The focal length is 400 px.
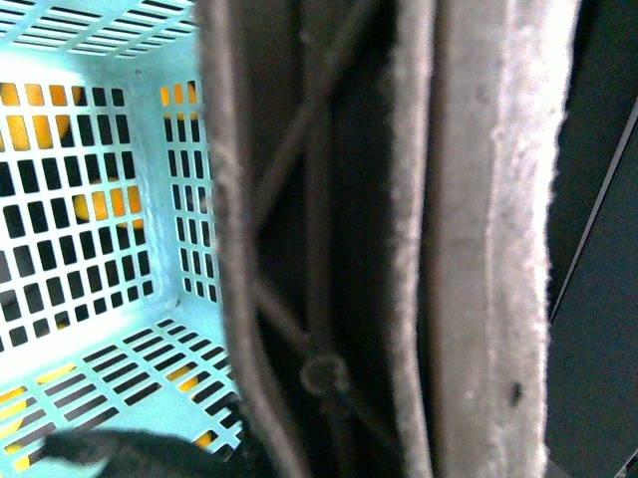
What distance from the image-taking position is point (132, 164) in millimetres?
304

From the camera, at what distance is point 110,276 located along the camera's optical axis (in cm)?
31.4

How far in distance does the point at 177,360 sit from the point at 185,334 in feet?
0.107

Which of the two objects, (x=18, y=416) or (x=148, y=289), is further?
(x=148, y=289)

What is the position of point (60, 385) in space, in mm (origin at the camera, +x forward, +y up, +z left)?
(272, -98, 178)

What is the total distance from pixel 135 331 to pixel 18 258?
102mm

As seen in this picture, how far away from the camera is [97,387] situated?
267 mm

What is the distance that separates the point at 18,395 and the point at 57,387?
2.4cm

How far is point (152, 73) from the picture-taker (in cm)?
28.9

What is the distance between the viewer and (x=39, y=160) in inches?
10.31

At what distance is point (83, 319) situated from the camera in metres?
0.309

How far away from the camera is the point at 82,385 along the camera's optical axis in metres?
0.270

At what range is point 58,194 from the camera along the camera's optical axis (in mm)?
273

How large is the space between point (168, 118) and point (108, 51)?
5.9cm

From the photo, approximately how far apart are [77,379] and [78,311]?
52 millimetres

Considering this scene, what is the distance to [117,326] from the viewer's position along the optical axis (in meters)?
0.322

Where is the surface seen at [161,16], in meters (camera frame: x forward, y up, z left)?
(0.206, 0.119, 0.082)

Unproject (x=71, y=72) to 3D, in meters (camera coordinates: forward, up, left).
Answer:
(0.263, 0.115, 0.165)

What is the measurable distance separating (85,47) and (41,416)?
0.753 ft
